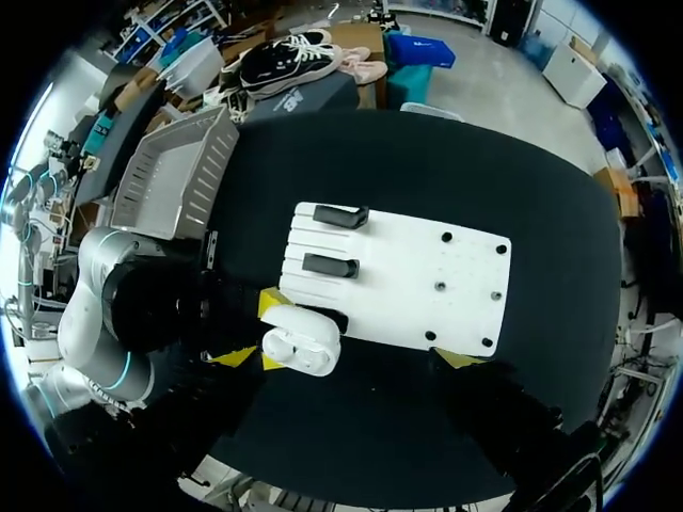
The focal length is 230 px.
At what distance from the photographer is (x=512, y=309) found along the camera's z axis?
24.2 cm

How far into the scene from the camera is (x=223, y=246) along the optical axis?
1.049 feet

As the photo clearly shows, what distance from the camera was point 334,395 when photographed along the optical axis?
10.65 inches

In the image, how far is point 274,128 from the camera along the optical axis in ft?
1.082

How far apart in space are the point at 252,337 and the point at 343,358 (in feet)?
0.502

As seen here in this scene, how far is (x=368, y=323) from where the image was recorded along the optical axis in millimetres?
266

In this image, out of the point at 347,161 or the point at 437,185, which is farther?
the point at 347,161

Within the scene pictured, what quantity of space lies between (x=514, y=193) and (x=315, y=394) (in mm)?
412

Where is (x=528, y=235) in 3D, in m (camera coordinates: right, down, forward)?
(0.266, -0.048, 0.246)

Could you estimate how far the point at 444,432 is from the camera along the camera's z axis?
0.788ft

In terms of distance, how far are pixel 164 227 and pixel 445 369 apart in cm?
51.8

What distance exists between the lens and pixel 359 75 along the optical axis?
54.1cm

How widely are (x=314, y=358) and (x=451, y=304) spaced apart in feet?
0.639

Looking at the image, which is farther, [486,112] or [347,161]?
[486,112]

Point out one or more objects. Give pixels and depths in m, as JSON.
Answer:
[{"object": "case", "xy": [301, 342], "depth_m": 0.129}, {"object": "board", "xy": [427, 256], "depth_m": 0.262}]

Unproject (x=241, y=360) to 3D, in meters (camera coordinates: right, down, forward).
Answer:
(-0.045, 0.040, 0.083)

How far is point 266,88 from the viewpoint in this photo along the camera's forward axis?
442 mm

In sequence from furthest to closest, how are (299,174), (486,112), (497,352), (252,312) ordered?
(486,112) > (299,174) > (497,352) > (252,312)
